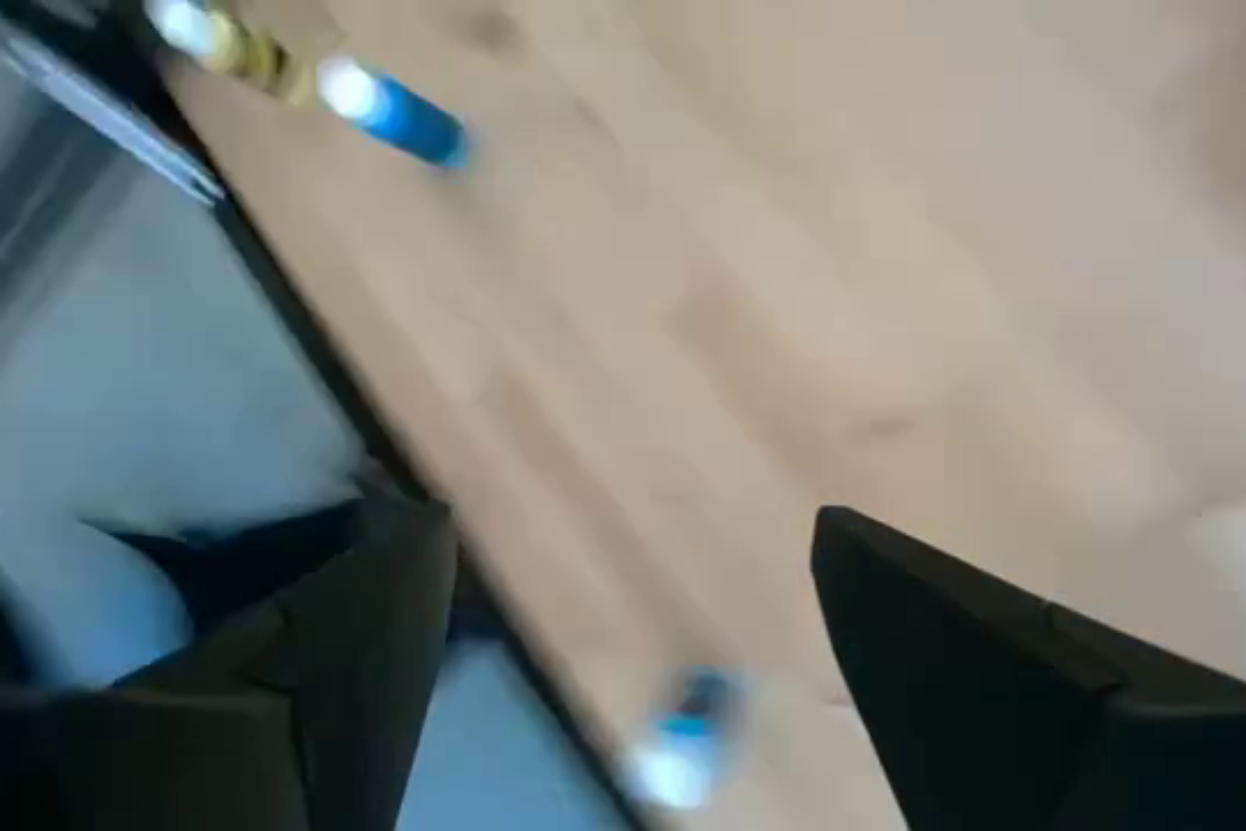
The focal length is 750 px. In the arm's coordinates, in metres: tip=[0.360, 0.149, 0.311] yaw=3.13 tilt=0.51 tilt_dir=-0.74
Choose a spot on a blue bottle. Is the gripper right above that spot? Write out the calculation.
Blue bottle: at (361, 93)
Where the gripper would land: (820, 431)
Offset right in the picture: about -0.225 m
Offset up in the picture: about 0.178 m
Picture right, in the arm's axes = (cos(yaw), sin(yaw)) = (cos(3.13), sin(3.13)) = (-1.000, 0.012)
Picture up, in the arm's axes = (-sin(yaw), cos(yaw)) = (-0.012, -1.000)
Move = offset right * picture right + offset up * picture up = -0.225 * (-1.000, 0.012) + 0.178 * (-0.012, -1.000) = (0.223, -0.181) m
Goal = tip + move = (0.360, 0.149) + (0.223, -0.181) = (0.583, -0.032) m
Distance to move = sqrt(0.223^2 + (-0.181)^2) = 0.287 m
Lined up (within 0.02 m)? 0.287 >= 0.02, so no
